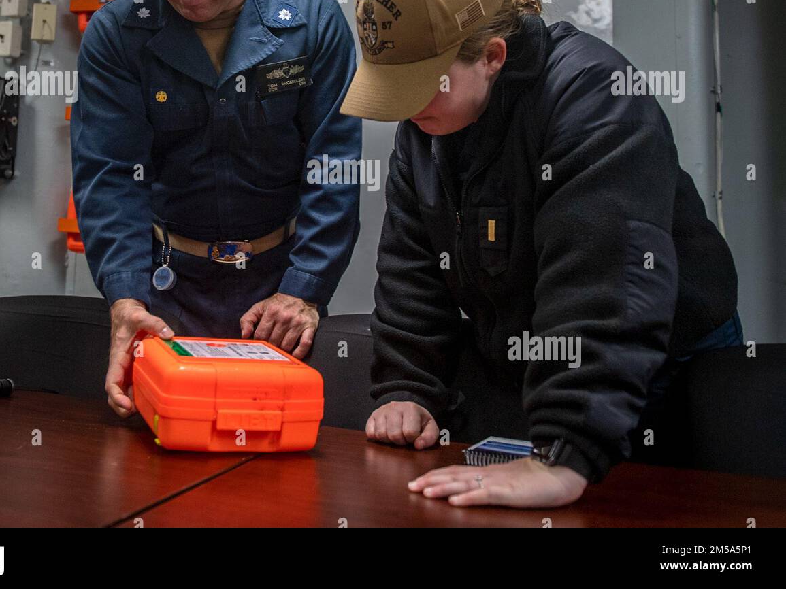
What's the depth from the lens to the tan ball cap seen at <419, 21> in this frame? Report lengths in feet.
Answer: 4.6 feet.
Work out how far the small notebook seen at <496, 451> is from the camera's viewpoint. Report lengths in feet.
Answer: 4.6 feet.
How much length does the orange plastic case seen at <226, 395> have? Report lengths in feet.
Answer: 0.7 feet.
